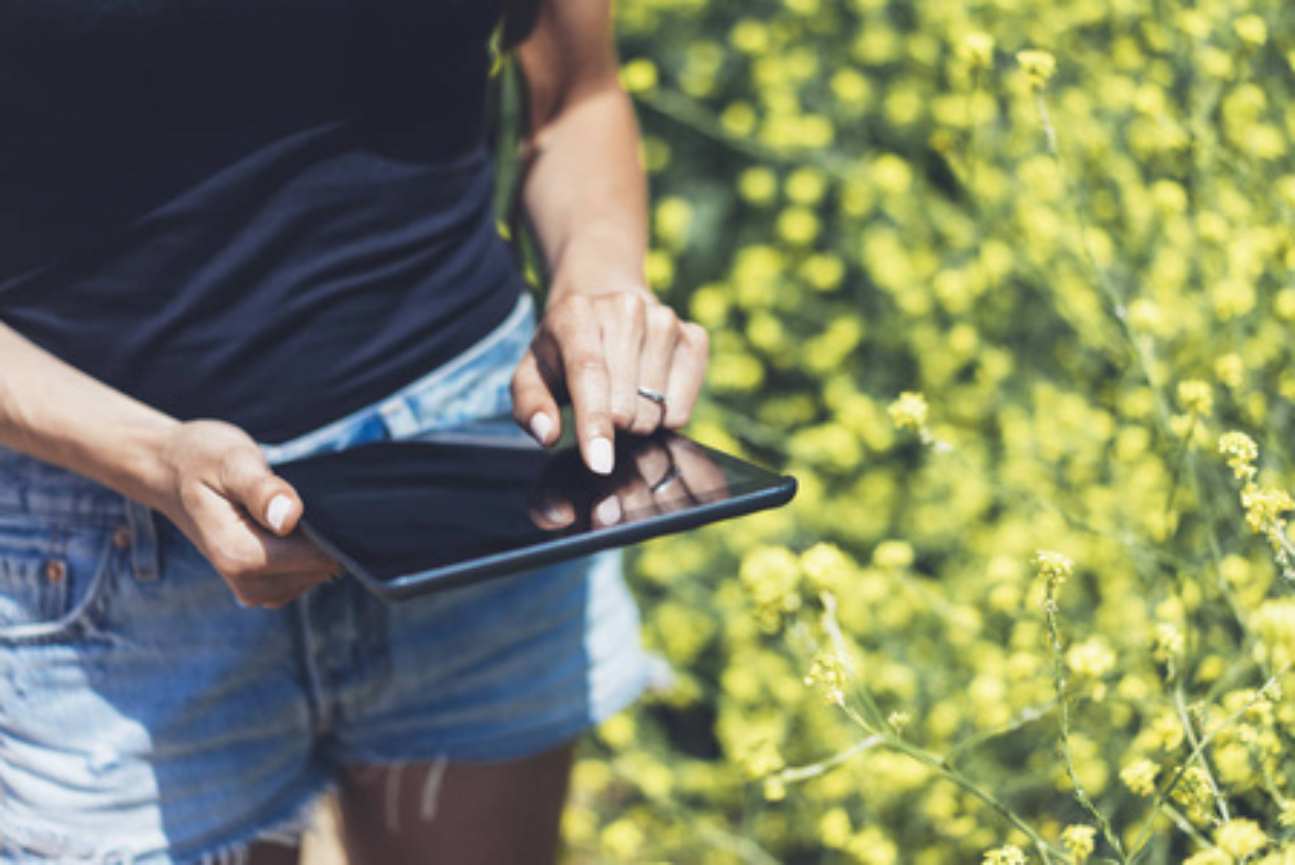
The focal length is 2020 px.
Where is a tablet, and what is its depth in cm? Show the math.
Location: (511, 503)
Endpoints: (304, 520), (794, 485)
Size in the image = sqrt((794 - 304)**2 + (520 - 485)**2) = 491 px
Real size ~ 23.6 cm
Depth = focal length * real size / size in the image = 2020 * 23.6 / 491 = 97.1 cm
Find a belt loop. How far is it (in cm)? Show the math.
Location: (142, 540)
Endpoints: (136, 503), (148, 580)
Size in the image = sqrt((148 - 136)**2 + (580 - 503)**2) = 78 px
Real size ~ 4.0 cm
Depth = focal length * real size / size in the image = 2020 * 4.0 / 78 = 103.6 cm
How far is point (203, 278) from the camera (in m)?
1.017
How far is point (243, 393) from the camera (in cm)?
103.8
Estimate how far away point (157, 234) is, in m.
1.008
